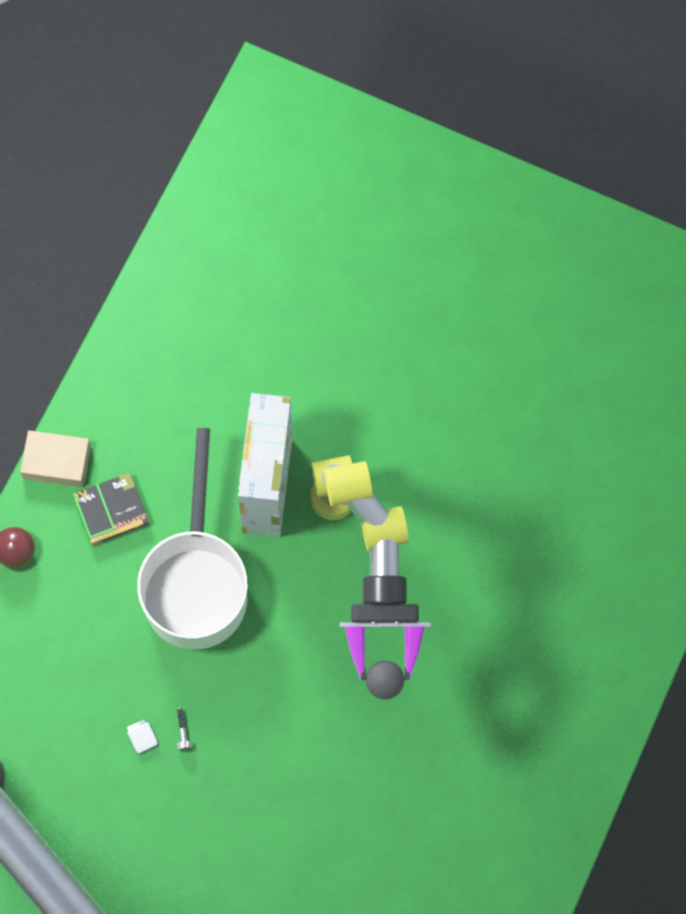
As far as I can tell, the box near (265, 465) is 3.28 m from the camera.
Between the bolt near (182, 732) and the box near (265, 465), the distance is 0.44 m.
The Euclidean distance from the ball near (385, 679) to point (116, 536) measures 0.60 m.
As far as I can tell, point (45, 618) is 3.42 m from the camera.
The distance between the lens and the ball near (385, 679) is 3.07 m.
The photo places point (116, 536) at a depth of 3.45 m.
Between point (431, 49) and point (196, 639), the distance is 1.72 m.
